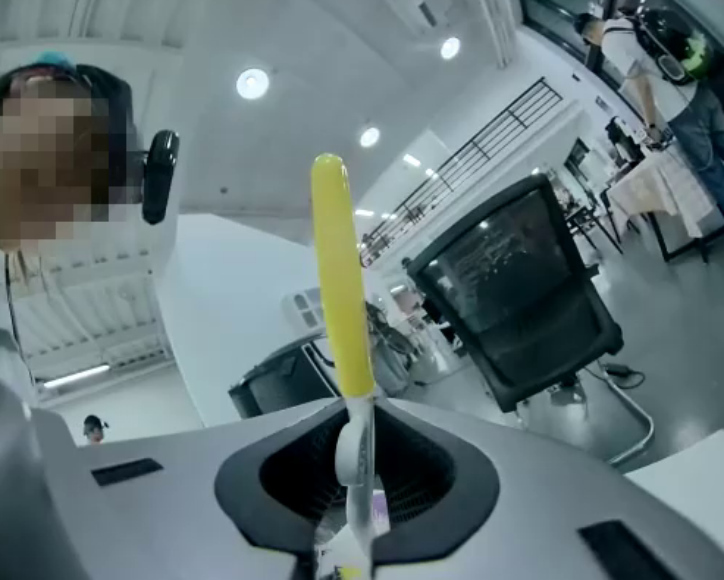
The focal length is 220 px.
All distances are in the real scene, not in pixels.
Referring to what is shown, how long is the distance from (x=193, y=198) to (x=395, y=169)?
5.124 meters

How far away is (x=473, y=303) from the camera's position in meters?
0.637

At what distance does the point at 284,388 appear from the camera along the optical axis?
1.259 metres

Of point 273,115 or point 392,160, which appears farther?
point 392,160

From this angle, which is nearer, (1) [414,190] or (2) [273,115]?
(2) [273,115]

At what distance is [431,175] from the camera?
208.15 inches

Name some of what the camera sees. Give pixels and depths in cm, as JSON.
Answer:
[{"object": "brush", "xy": [341, 278], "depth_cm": 8.0}]

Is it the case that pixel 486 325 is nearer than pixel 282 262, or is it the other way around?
pixel 486 325

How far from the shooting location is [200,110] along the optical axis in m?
2.759

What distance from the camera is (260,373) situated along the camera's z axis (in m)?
1.305

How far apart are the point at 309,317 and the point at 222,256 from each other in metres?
1.426

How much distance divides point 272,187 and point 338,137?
6.733 feet

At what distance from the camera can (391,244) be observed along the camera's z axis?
6.138m

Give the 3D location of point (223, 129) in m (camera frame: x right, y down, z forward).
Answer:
(-2.659, -3.038, 3.322)

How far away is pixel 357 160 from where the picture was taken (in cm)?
549.7

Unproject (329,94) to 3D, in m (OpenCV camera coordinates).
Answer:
(-0.708, -4.072, 3.736)

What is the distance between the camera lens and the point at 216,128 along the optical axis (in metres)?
3.213

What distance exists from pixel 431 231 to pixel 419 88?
356.5cm
